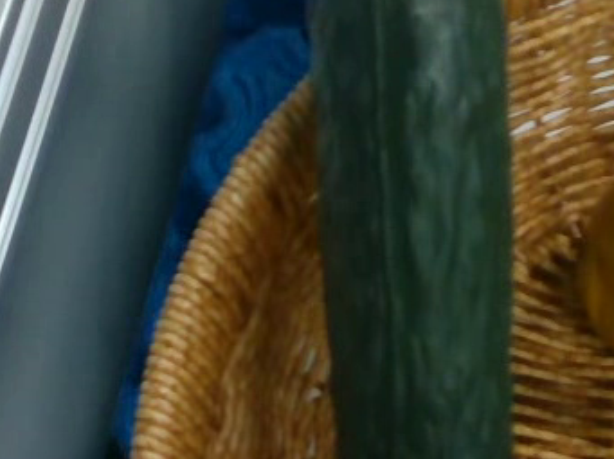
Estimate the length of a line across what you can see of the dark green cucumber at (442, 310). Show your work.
True size ≈ 3.6 cm
Edge pixels: (328, 314), (510, 309)
Apparent size = √((510 − 328)² + (314 − 309)²) = 182 px
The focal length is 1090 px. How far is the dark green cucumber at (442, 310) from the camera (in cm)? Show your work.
Depth = focal length × true size ÷ apparent size = 1090 × 3.6 ÷ 182 = 21.6 cm
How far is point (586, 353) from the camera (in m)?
0.281
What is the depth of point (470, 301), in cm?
20.8
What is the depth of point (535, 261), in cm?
28.6
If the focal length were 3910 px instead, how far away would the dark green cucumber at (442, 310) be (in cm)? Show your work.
Depth = focal length × true size ÷ apparent size = 3910 × 3.6 ÷ 182 = 77.3 cm
